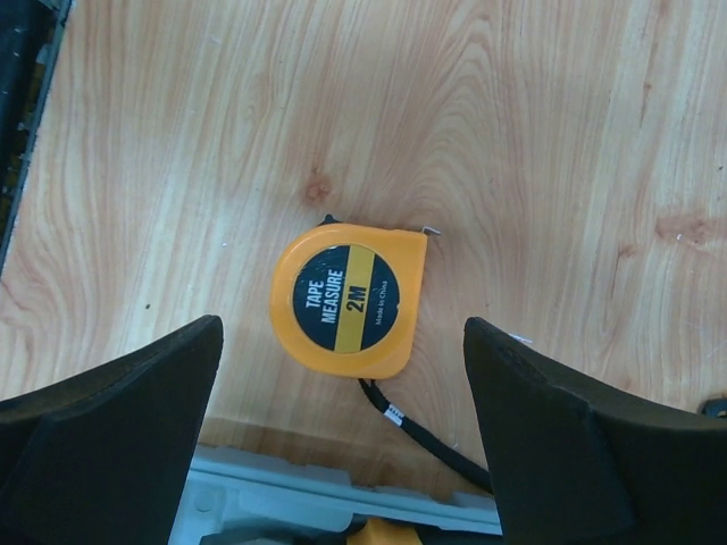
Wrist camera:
Prompt: How far is the tape measure at (347, 298) from where the picture was taken?
Response: 16.6 centimeters.

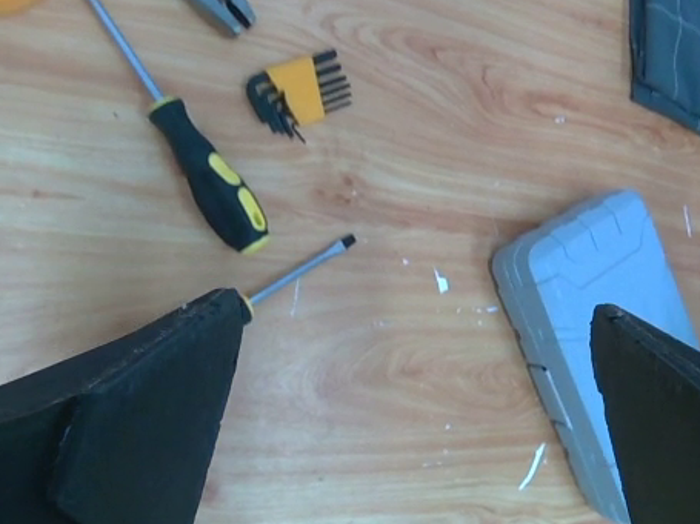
Prompt: How far is the surface at (596, 116) from where the picture was taken?
Response: 43.8 centimeters.

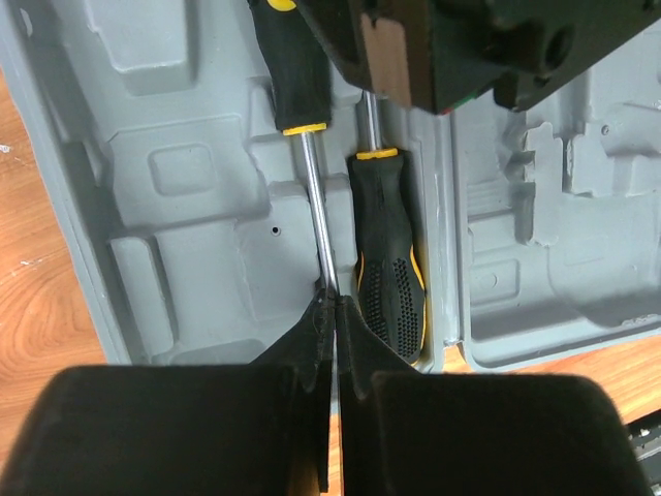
Prompt: How far is the surface at (611, 257) from where the picture was taken?
Response: 18.7 centimeters.

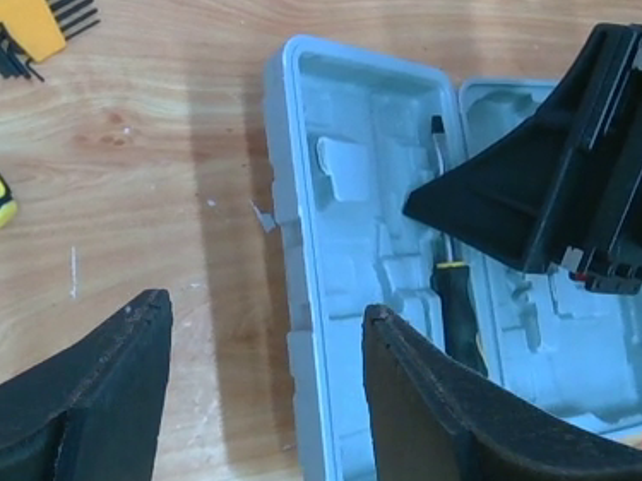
Prompt: How far is the screwdriver at (456, 314) from where the picture was taken?
Response: 33.2 centimeters.

